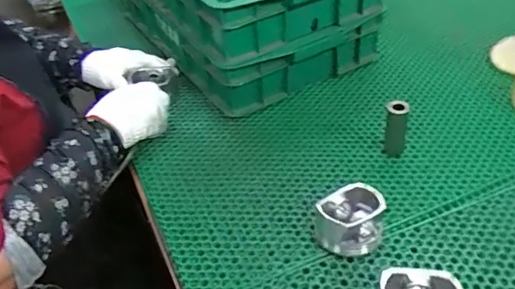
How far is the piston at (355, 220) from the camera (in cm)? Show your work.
Endpoints: (351, 183), (351, 257)
Physical span: about 8.6 cm
Span in pixels = 257 - 183 = 74 px
Focal length: about 500 px
Depth = focal length * physical span / span in pixels = 500 * 8.6 / 74 = 58.1 cm
